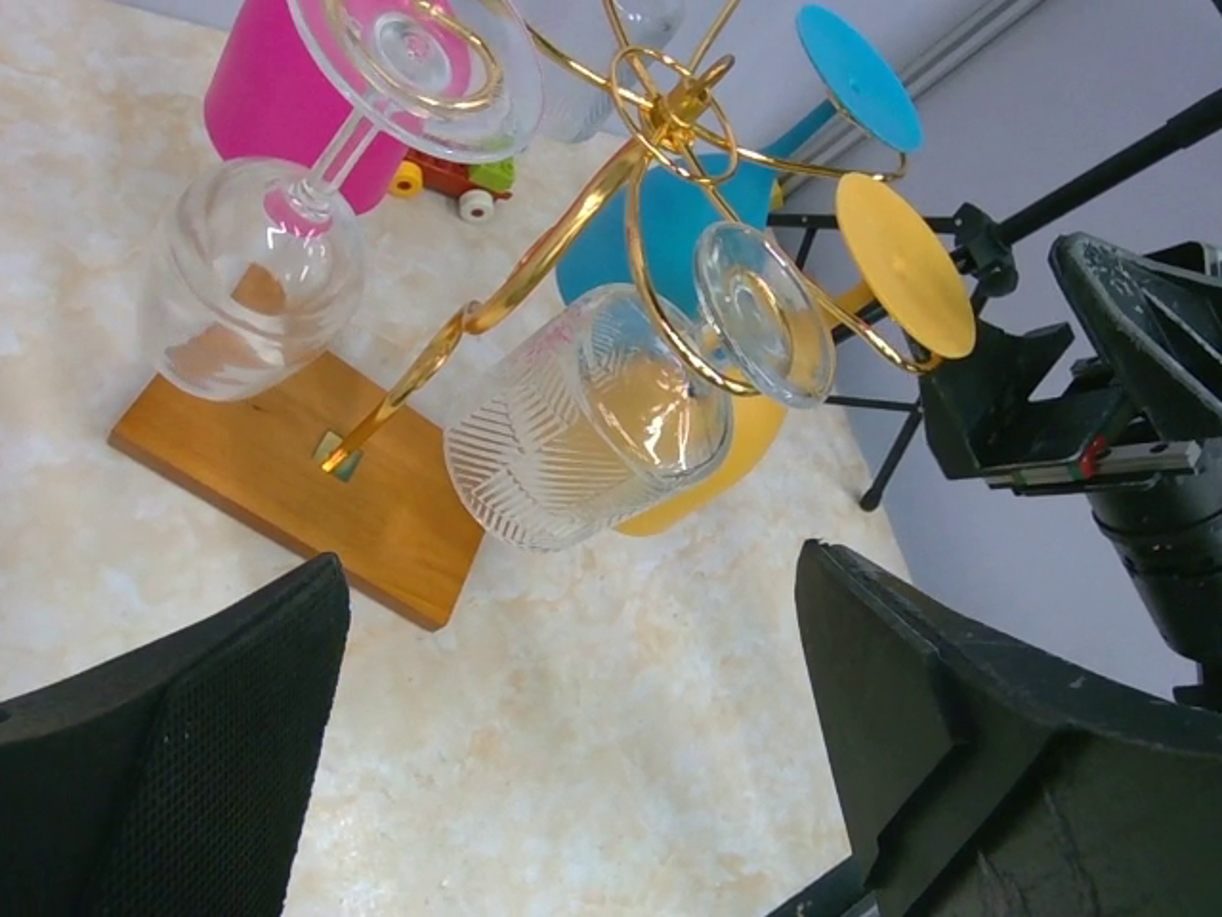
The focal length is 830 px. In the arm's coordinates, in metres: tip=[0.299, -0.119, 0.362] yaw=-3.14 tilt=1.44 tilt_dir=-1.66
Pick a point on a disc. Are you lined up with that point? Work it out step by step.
Disc: at (904, 262)
Where the gripper would land, going straight down: (162, 801)
Offset right in the image: about 0.133 m
Offset up in the image: about 0.147 m
Image right, in the arm's axes = (cos(yaw), sin(yaw)) = (cos(-3.14), sin(-3.14)) = (-1.000, -0.002)
Image up, in the arm's axes = (-sin(yaw), cos(yaw)) = (0.002, -1.000)
Move = offset right * image right + offset up * image up = 0.133 * (-1.000, -0.002) + 0.147 * (0.002, -1.000) = (-0.133, -0.147) m
Target = tip + move = (0.299, -0.119) + (-0.133, -0.147) = (0.166, -0.266) m
Distance to move = sqrt((-0.133)^2 + (-0.147)^2) = 0.198 m
Lined up (within 0.02 m)? 0.198 >= 0.02, so no
